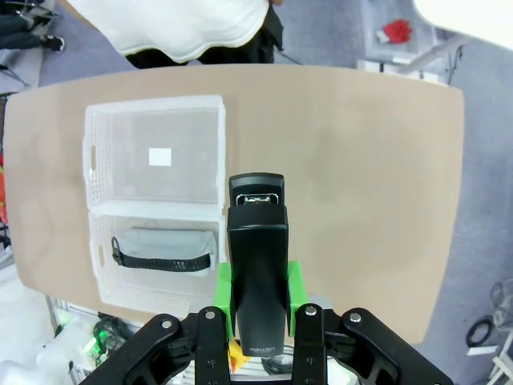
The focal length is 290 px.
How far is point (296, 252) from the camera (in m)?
0.57
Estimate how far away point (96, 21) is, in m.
0.43
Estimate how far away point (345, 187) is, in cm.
54.2
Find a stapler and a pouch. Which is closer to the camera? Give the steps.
Stapler: pixel (256, 265), depth: about 12.3 cm
Pouch: pixel (163, 249), depth: about 56.9 cm
Depths: 12.3 < 56.9
Closer: stapler
